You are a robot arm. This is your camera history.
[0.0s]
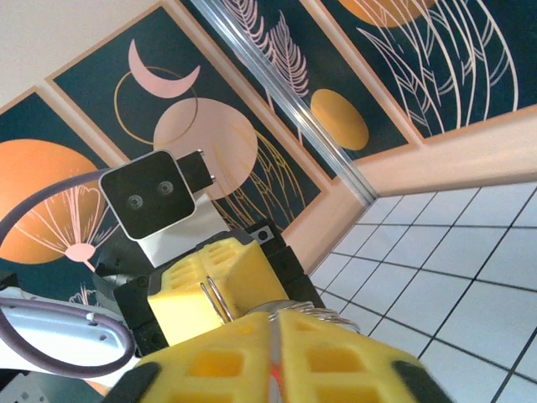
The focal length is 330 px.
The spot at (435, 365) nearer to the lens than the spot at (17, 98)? Yes.
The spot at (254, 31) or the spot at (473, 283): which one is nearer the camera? The spot at (473, 283).
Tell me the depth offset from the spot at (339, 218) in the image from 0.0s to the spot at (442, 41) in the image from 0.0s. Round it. -43 cm.
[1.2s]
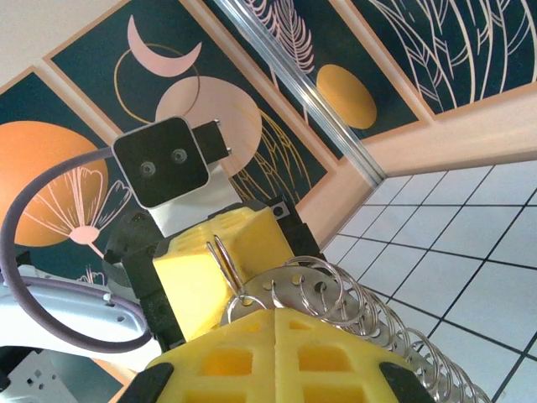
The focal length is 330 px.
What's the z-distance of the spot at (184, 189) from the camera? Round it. 18 cm.
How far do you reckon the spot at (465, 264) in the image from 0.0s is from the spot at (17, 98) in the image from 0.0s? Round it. 90 cm.
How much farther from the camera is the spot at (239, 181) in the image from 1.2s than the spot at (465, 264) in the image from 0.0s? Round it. 33 cm.
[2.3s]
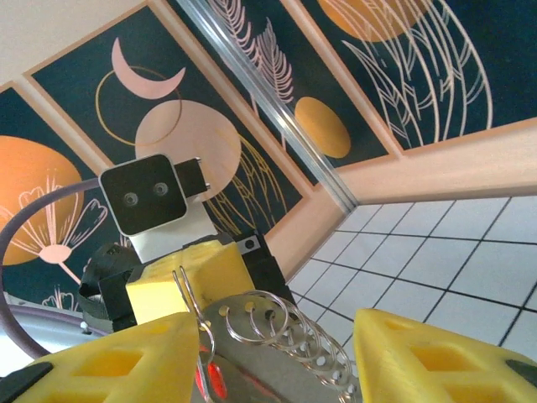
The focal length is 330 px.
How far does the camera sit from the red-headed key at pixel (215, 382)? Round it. 11 cm.
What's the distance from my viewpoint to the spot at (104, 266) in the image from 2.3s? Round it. 25 cm.
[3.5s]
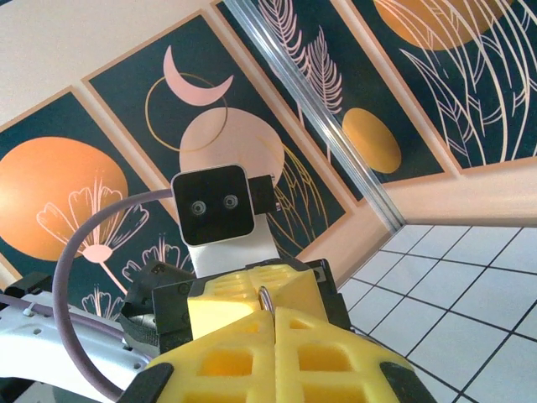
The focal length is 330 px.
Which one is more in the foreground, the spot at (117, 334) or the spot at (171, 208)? The spot at (117, 334).
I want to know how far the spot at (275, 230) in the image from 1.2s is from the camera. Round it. 13 cm.
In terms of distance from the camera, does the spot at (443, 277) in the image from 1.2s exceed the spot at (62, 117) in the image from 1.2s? No.
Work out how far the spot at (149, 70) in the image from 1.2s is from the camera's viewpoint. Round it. 75 cm.
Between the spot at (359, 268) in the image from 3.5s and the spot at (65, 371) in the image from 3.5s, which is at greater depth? The spot at (359, 268) in the image from 3.5s.
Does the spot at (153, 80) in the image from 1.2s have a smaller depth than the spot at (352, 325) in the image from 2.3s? No.
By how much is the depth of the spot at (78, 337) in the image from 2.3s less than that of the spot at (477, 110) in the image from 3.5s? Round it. 22 cm.
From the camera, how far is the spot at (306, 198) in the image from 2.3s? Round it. 91 cm.
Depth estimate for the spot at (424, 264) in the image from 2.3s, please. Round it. 54 cm.
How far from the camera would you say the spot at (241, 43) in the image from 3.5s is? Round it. 81 cm.
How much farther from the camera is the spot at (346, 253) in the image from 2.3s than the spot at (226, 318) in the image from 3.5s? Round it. 63 cm.
